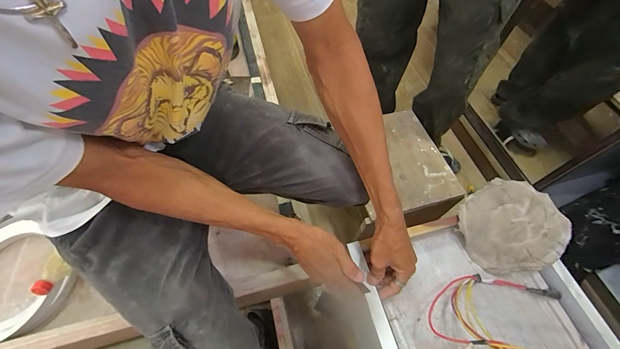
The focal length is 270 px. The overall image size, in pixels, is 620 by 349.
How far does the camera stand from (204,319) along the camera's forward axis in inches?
15.53

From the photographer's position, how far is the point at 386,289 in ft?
1.424

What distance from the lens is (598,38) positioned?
918 millimetres

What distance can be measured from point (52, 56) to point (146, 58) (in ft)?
0.260

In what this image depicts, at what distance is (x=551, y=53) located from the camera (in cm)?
109.7

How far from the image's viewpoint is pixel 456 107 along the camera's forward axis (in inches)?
30.32

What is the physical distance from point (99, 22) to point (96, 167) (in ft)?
0.521

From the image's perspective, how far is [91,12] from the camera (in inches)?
6.43

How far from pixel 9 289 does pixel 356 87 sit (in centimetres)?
86.0

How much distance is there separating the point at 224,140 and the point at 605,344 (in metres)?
0.679

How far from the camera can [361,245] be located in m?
0.480

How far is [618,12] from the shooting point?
0.836 meters

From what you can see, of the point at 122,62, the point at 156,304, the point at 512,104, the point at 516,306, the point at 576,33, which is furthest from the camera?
the point at 512,104

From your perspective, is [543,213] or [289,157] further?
[543,213]

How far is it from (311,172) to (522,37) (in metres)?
1.986

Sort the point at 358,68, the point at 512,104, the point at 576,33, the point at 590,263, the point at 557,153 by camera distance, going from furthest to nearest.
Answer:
the point at 512,104 > the point at 557,153 > the point at 576,33 > the point at 590,263 > the point at 358,68

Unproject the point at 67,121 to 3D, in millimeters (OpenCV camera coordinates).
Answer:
(-186, -41, 206)

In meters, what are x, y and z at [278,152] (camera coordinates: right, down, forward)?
(-0.050, -0.035, 0.421)

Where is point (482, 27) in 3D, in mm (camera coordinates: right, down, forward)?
(403, -344, 626)

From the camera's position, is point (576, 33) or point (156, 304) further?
point (576, 33)

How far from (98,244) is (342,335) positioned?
777 millimetres

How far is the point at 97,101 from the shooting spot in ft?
0.696

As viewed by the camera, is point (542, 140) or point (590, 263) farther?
point (542, 140)
